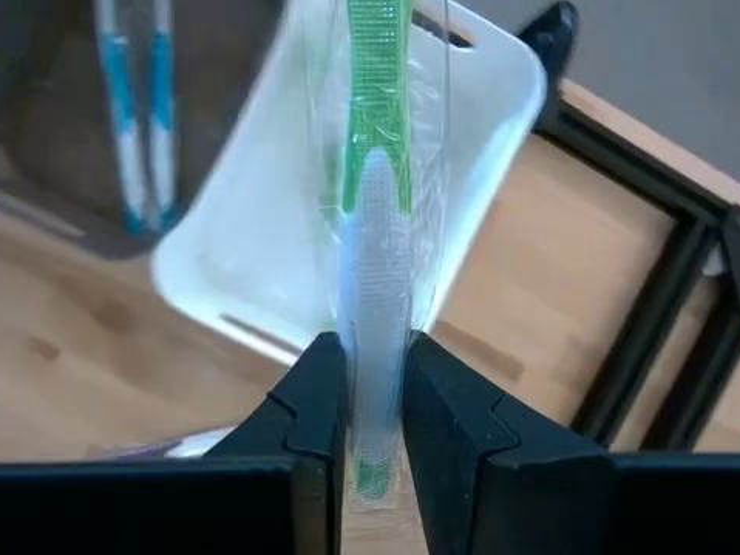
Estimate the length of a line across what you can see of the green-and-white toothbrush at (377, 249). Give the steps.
Physical size ~ 1.4 cm
Edge pixels: (342, 249), (410, 249)
Apparent size = 410 - 342 = 68 px
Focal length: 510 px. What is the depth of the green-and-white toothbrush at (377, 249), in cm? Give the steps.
Depth = focal length * physical size / apparent size = 510 * 1.4 / 68 = 10.5 cm
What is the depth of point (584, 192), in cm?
34.4
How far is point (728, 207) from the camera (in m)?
0.346
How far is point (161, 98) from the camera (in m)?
0.303
